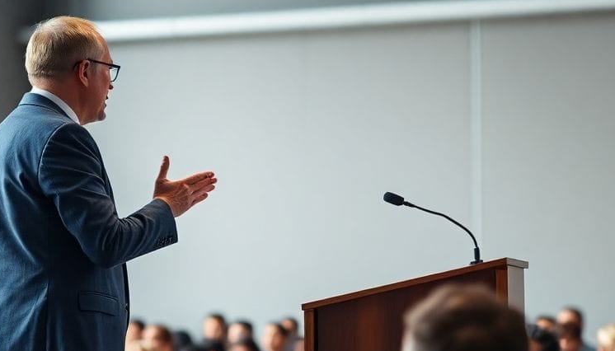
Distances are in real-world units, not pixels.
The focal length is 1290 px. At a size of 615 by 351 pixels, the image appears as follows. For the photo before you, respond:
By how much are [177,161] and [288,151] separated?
0.92 m

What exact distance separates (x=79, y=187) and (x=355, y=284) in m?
7.20

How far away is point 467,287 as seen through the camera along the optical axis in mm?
1375

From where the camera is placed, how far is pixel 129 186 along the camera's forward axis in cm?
1028

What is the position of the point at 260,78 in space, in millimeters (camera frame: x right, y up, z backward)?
(-364, 747, -9997)

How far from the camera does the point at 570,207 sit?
9.10 meters

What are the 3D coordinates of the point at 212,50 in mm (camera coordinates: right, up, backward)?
(-740, 975, -10144)

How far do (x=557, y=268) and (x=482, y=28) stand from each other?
1.84 m

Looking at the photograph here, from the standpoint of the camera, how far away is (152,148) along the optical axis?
1025cm

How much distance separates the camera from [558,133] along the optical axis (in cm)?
918

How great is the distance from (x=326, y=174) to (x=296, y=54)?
962mm

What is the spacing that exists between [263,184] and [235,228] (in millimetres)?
399

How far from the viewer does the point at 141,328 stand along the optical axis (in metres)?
8.55

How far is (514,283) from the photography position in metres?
2.76

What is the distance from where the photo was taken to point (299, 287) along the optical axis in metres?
9.68

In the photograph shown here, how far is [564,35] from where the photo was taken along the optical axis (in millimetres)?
9203

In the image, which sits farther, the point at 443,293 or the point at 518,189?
the point at 518,189

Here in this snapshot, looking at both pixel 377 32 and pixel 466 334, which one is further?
pixel 377 32

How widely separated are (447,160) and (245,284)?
182 centimetres

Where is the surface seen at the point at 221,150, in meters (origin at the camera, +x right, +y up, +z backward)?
(-0.67, 0.19, -10.07)

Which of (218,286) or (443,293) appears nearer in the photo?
(443,293)
